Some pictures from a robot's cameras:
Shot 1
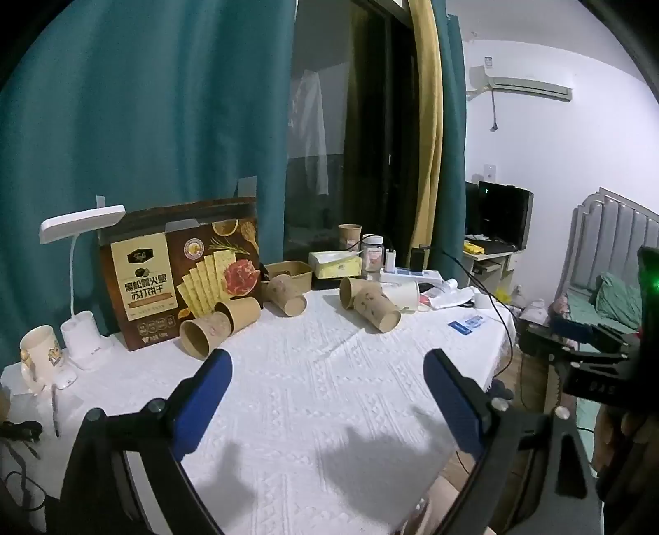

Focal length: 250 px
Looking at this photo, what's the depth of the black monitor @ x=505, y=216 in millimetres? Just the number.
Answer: 1525
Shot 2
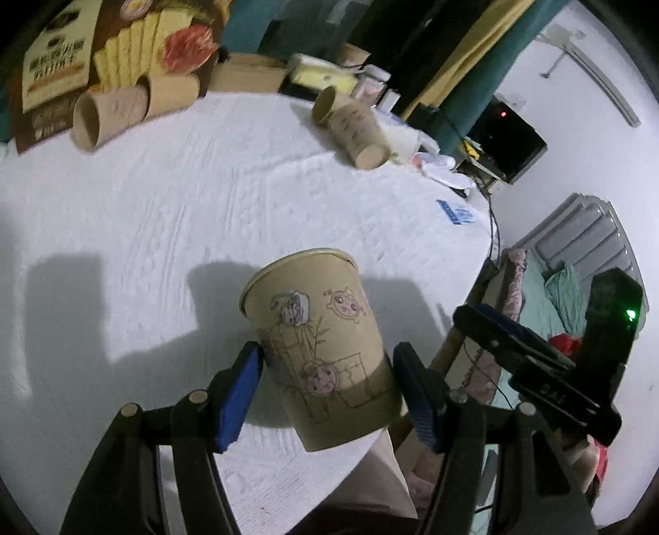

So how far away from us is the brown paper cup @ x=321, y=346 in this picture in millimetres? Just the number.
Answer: 103
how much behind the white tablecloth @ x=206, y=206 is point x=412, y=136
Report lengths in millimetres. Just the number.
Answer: 155
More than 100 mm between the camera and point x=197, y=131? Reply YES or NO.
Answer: YES
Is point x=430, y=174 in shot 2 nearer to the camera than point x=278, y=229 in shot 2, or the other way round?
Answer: point x=278, y=229 in shot 2
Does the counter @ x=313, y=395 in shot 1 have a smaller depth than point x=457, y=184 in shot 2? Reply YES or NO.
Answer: YES
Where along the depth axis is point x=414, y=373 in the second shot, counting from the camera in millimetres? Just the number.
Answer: 91
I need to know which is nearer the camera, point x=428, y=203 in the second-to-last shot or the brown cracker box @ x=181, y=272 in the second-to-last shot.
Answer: brown cracker box @ x=181, y=272 in the second-to-last shot
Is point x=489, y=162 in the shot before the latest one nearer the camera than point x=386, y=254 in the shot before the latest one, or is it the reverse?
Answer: point x=386, y=254 in the shot before the latest one
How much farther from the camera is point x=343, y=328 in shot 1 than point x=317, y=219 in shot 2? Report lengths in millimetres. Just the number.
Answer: 275
